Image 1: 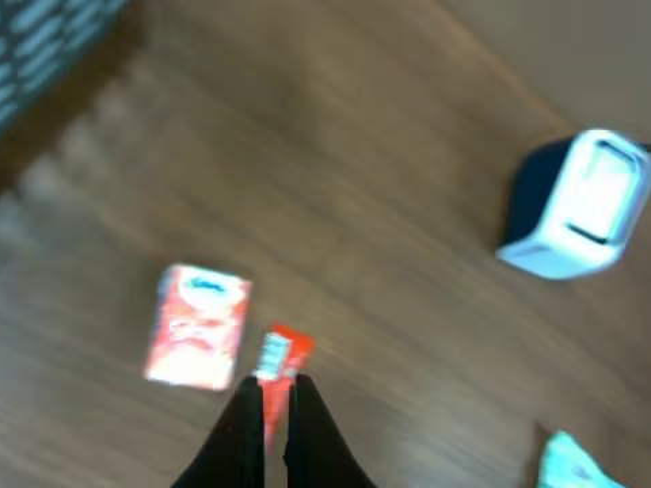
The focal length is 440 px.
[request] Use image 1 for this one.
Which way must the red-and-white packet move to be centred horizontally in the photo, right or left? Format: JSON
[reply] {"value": "right"}
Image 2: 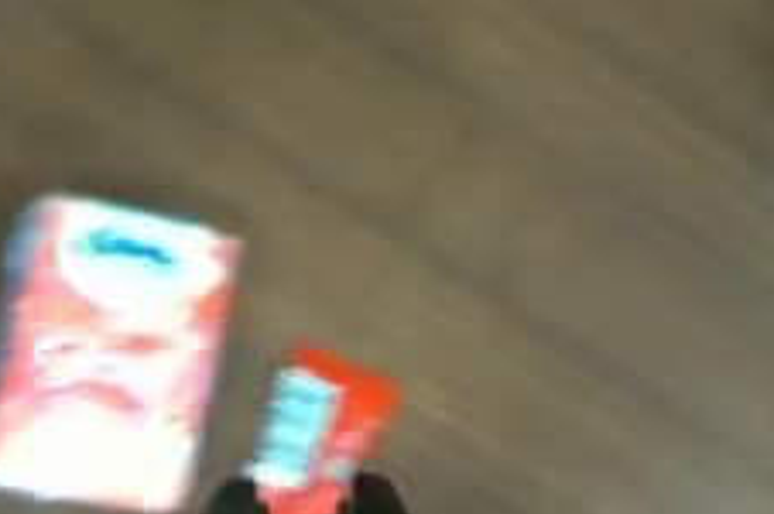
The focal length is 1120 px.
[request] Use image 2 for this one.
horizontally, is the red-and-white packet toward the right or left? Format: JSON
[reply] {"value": "left"}
